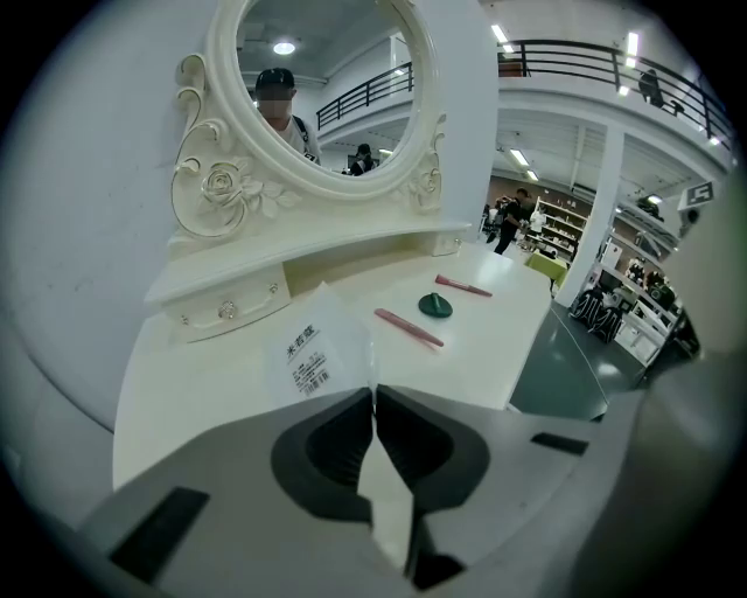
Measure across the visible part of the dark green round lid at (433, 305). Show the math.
Actual size ≈ 4.9 cm
Opposite edges: (424, 296), (445, 318)
Apparent size = sqrt((445 - 424)^2 + (318 - 296)^2) = 30 px
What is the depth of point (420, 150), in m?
0.387
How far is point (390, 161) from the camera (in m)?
0.386
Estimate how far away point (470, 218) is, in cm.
78.9
